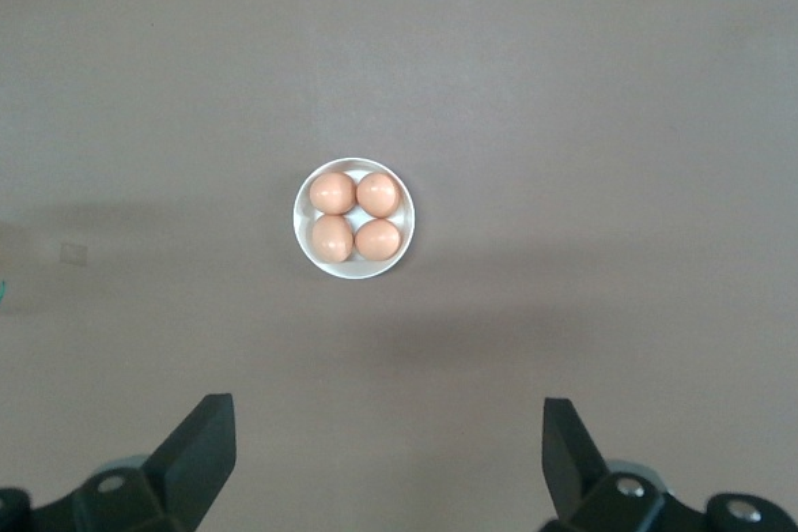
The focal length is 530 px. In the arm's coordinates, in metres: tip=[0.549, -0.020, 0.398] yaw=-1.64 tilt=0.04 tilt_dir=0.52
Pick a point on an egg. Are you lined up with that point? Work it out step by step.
Egg: pixel (333, 189)
Spot straight below the gripper: (424, 244)
Error right in the picture ≈ -0.085 m
Error up in the picture ≈ 0.060 m
Picture right, in the arm's axes = (cos(yaw), sin(yaw)) = (cos(-1.64), sin(-1.64)) = (-0.069, -0.998)
Picture up, in the arm's axes = (-sin(yaw), cos(yaw)) = (0.998, -0.069)
Move = error right · picture right + error up · picture up = -0.085 · (-0.069, -0.998) + 0.060 · (0.998, -0.069) = (0.066, 0.081) m
Goal = tip + move = (0.549, -0.020) + (0.066, 0.081) = (0.615, 0.061) m
Length of the move = √(0.066² + 0.081²) = 0.104 m
Lined up (within 0.02 m)? 0.104 ≥ 0.02, so no
